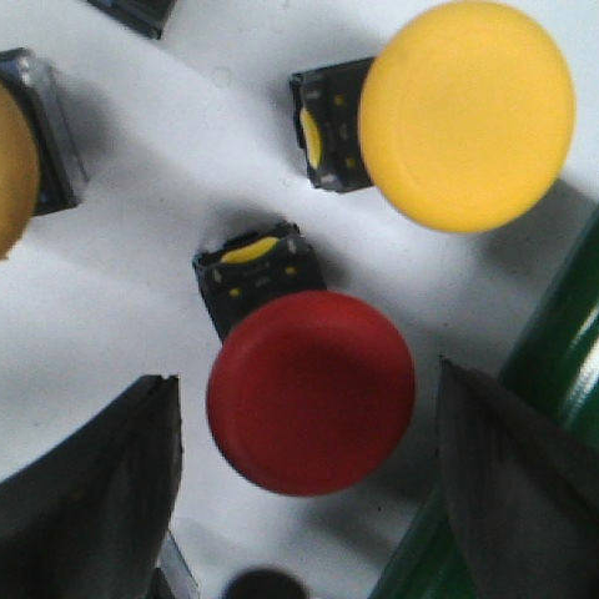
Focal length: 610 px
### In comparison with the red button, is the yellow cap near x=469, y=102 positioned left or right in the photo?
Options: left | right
right

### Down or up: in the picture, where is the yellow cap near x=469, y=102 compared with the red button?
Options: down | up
up

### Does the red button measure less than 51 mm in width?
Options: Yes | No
Yes

